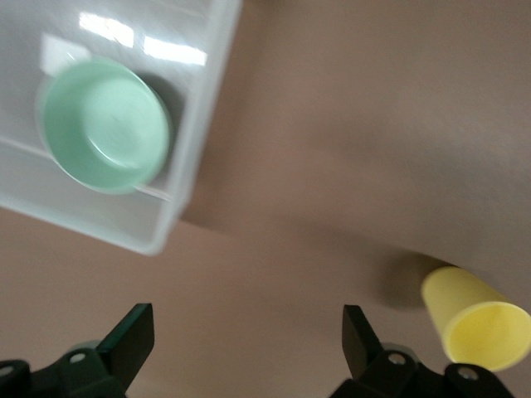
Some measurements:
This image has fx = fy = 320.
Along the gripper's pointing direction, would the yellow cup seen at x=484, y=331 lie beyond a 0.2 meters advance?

no

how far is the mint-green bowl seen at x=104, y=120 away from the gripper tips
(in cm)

28.1 centimeters

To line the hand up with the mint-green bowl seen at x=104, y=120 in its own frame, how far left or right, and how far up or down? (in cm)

left: 16.4 centimeters / up: 13.3 centimeters

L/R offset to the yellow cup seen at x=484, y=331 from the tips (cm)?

right: 23.3 centimeters

